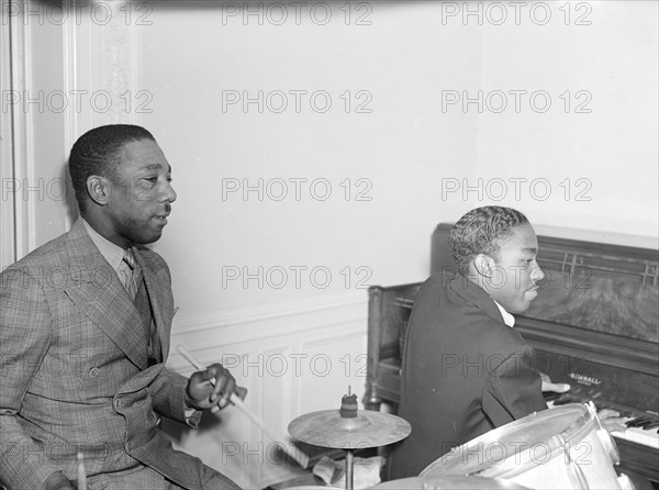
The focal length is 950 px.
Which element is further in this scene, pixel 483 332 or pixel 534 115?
pixel 534 115

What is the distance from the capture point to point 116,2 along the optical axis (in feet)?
12.0

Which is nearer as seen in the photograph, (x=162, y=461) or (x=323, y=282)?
(x=162, y=461)

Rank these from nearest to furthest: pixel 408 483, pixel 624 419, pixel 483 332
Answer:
pixel 408 483 → pixel 483 332 → pixel 624 419

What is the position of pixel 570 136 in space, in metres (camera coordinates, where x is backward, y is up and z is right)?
(-4.73, 0.54, 1.21)

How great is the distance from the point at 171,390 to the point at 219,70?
1.52 metres

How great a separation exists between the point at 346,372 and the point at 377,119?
1281mm

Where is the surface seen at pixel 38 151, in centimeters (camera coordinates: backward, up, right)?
(-361, 36, -111)

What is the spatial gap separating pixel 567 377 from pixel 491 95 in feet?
5.49

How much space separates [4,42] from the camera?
355 centimetres

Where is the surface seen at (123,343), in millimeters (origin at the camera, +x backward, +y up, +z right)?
(-2936, -305, -639)

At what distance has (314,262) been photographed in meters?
4.55

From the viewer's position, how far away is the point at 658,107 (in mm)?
4391

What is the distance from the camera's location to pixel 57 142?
359cm

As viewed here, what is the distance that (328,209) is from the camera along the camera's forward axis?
180 inches

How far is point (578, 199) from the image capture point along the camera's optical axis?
4727mm

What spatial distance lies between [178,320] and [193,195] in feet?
1.77

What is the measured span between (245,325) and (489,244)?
149 centimetres

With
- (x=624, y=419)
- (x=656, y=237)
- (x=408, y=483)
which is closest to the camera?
(x=408, y=483)

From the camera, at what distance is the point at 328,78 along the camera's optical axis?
14.7 feet

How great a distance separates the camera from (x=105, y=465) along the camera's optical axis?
288cm

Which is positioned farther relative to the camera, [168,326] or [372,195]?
[372,195]

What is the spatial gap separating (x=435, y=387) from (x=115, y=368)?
102 centimetres
